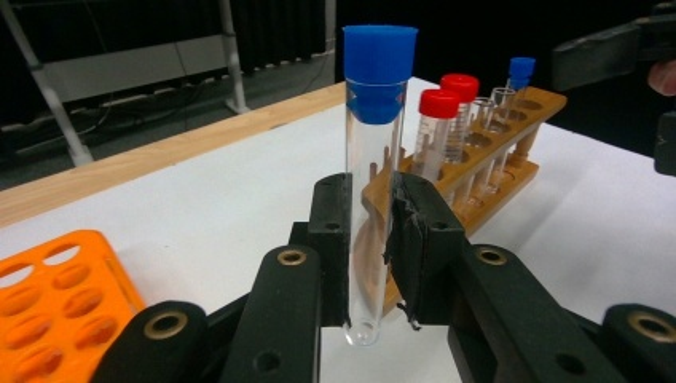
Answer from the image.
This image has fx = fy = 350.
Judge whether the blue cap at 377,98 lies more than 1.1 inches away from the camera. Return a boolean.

True

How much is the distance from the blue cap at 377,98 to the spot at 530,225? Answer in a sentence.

The real-world distance between the blue cap at 377,98 and the spot at 530,225 is approximately 11.2 inches.

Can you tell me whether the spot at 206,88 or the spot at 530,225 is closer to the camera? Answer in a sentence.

Between the spot at 206,88 and the spot at 530,225, the one that comes first in depth is the spot at 530,225.

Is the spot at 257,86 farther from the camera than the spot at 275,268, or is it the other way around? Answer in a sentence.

Between the spot at 257,86 and the spot at 275,268, the more distant from the lens is the spot at 257,86.

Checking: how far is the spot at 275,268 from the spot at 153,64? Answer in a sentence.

From the spot at 275,268 to the spot at 153,64 it is 69.4 inches.

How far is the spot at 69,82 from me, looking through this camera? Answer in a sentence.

The camera sees the spot at 69,82 at a depth of 52.8 inches.

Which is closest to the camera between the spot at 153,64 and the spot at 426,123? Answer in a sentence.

In this photo, of the spot at 153,64 and the spot at 426,123, the one closer to the camera is the spot at 426,123.

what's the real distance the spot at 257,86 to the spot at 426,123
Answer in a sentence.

Measured in 3D, the distance from the spot at 257,86 to the spot at 426,123 is 82.3 inches.

